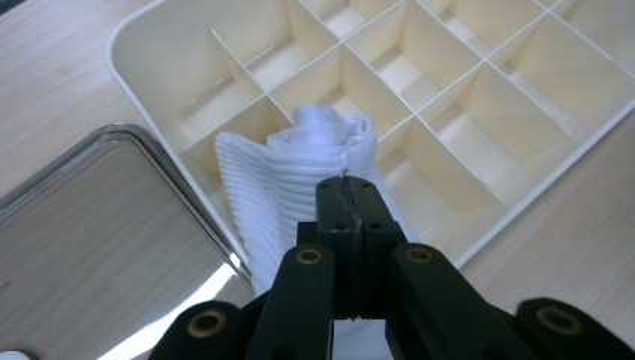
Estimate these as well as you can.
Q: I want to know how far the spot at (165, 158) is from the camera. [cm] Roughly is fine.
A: approx. 22 cm
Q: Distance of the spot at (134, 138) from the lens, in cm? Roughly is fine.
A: approx. 23 cm
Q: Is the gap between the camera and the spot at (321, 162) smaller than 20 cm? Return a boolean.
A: true
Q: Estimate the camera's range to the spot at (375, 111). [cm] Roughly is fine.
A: approx. 21 cm
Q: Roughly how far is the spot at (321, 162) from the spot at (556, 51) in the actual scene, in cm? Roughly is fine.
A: approx. 19 cm
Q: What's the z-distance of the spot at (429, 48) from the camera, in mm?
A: approx. 218 mm
